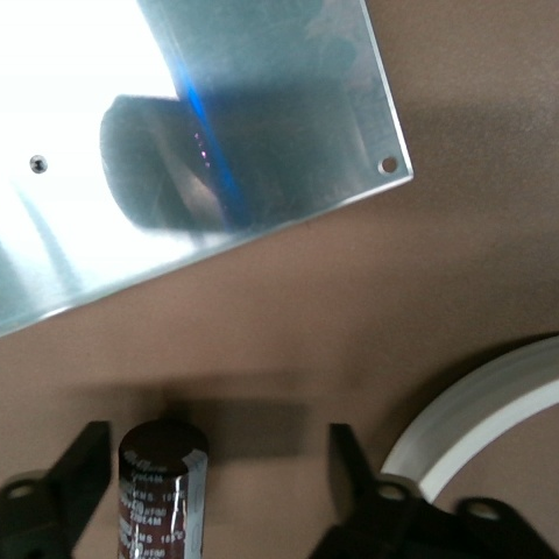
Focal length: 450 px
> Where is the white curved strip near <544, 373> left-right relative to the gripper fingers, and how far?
0.101 m right
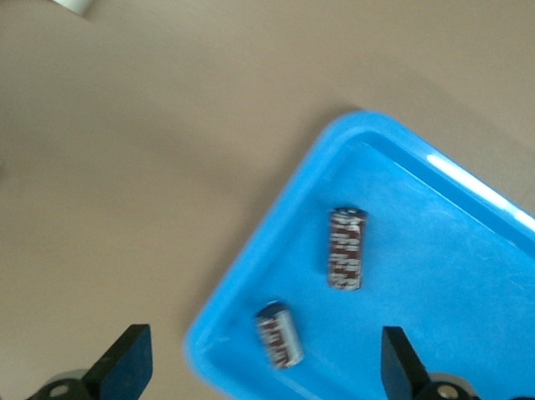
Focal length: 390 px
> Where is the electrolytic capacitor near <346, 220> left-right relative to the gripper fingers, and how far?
0.051 m right
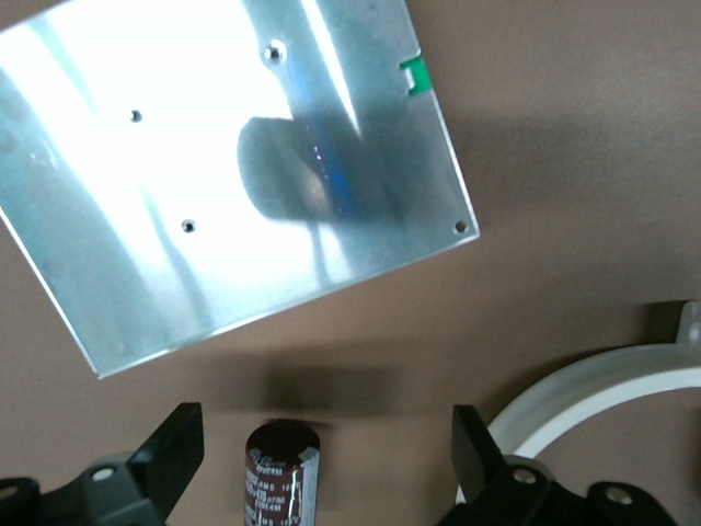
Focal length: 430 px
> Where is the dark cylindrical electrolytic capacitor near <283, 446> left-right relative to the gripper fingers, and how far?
0.018 m left
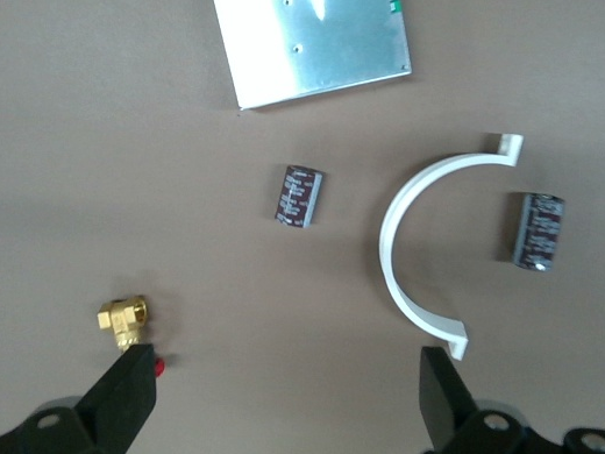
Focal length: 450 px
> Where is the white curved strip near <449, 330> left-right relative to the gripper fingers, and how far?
0.128 m right
